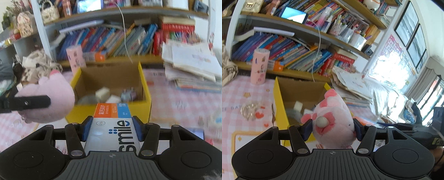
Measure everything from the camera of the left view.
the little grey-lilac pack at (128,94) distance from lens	41.6 cm
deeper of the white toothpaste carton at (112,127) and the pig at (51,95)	the pig
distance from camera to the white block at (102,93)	42.7 cm
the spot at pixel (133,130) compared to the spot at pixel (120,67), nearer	the spot at pixel (133,130)
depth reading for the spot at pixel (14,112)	46.6 cm
